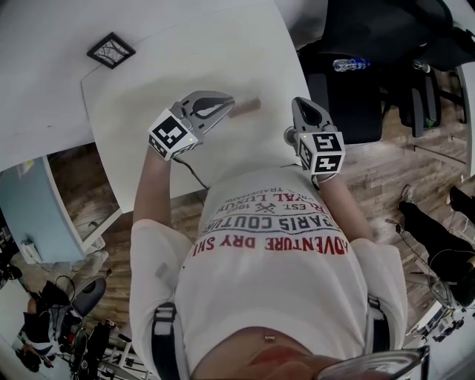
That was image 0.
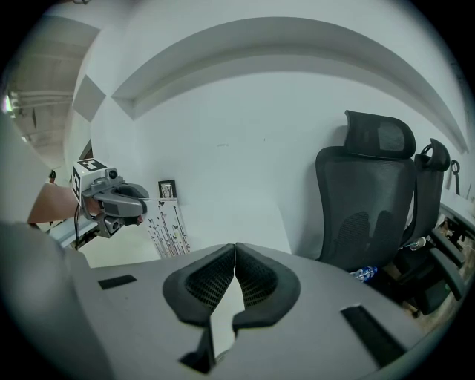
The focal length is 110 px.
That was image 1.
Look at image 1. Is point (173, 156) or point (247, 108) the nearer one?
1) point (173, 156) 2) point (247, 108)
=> 2
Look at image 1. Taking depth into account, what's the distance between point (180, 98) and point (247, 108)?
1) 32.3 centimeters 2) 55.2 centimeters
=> 1
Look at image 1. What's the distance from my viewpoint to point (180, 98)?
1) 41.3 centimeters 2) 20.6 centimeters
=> 1
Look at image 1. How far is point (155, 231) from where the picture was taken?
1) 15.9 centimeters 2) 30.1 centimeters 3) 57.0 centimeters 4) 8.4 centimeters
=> 1
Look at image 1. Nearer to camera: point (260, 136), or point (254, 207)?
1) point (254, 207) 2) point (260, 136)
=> 2
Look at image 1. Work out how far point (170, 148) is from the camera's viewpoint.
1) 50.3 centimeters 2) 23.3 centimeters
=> 1
